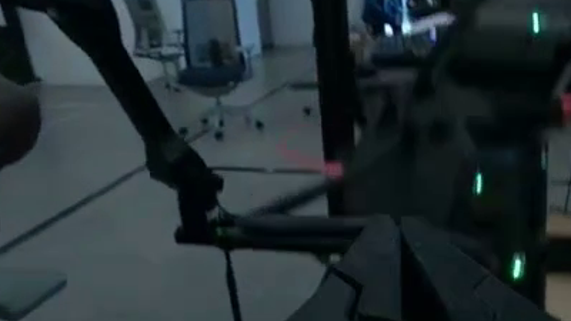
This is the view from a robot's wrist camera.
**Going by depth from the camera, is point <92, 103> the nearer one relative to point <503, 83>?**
No

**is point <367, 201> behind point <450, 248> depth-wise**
Yes

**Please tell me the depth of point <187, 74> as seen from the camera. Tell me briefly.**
3.80 m, roughly.

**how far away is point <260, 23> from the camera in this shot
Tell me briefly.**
About 5.04 m.

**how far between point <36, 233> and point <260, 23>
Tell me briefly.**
3.29 m or so.

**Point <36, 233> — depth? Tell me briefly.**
2.50 m.

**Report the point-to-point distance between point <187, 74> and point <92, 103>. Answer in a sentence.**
I get 2.00 m.

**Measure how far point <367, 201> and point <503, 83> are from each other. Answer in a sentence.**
That's roughly 0.10 m.

